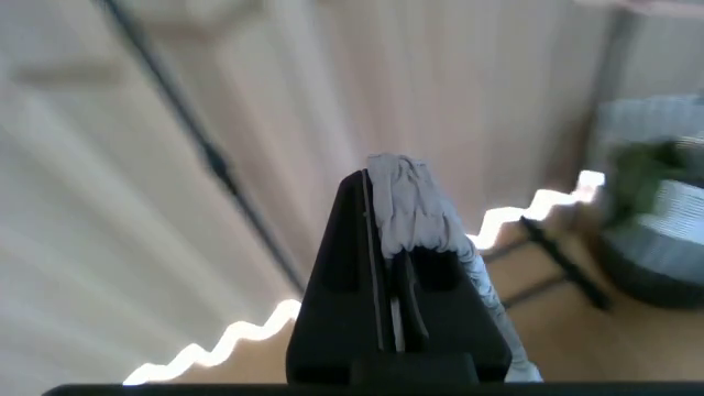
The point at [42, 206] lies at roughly 678 millimetres from the camera.
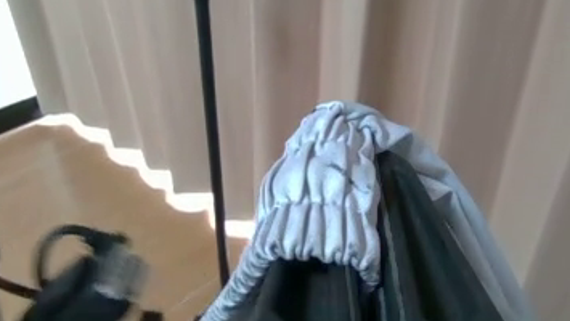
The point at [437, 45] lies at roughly 732 millimetres from the camera.
